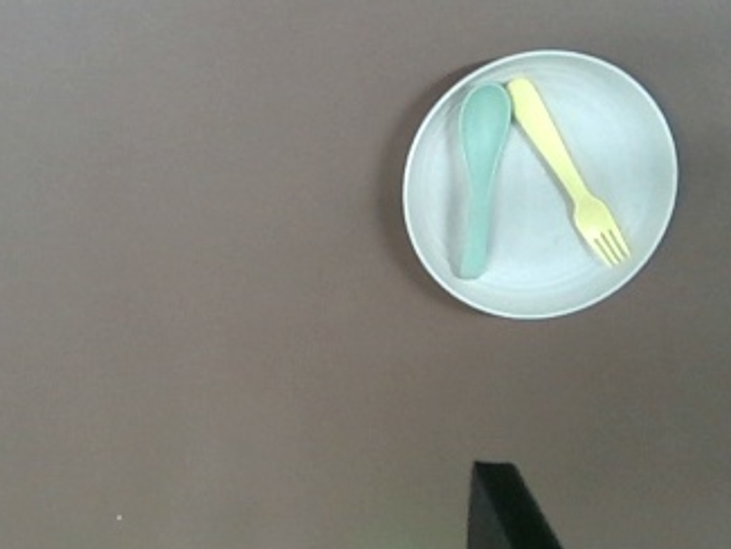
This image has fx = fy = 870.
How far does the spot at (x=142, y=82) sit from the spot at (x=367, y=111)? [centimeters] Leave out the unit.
16.4
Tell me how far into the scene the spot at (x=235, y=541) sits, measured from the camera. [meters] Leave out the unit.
0.734
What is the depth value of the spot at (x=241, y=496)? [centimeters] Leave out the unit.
72.0
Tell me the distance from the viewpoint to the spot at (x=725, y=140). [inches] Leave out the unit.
26.3
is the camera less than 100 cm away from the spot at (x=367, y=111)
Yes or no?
Yes
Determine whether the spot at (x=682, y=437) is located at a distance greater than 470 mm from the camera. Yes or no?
Yes
